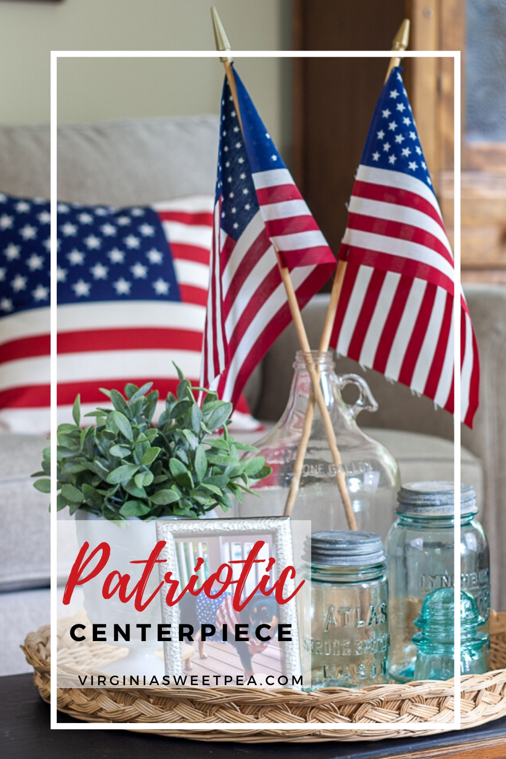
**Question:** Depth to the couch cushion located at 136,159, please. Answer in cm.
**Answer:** The camera is 263.7 cm from the couch cushion located at 136,159.

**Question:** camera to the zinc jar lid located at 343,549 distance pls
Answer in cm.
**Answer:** I'd say 119.3 cm.

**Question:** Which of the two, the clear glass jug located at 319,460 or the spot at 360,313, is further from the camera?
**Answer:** The spot at 360,313 lies farther out.

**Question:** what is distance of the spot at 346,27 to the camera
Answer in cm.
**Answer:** It's 301.6 cm away.

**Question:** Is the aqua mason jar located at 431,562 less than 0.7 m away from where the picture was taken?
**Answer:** No

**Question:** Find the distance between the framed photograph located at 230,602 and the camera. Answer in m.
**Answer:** Its depth is about 1.174 m.

